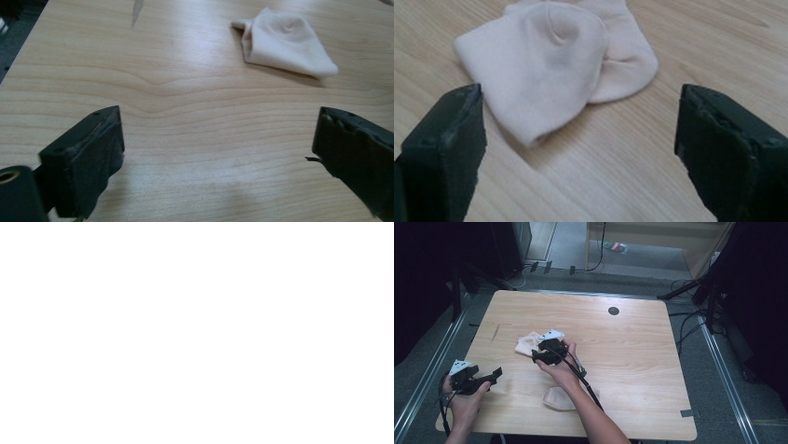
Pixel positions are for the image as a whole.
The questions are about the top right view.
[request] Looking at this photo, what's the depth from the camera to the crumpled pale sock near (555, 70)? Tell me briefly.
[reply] The depth is 0.172 m.
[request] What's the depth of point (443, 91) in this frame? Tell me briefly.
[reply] I'd say 0.188 m.
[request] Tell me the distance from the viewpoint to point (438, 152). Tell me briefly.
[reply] About 0.065 m.
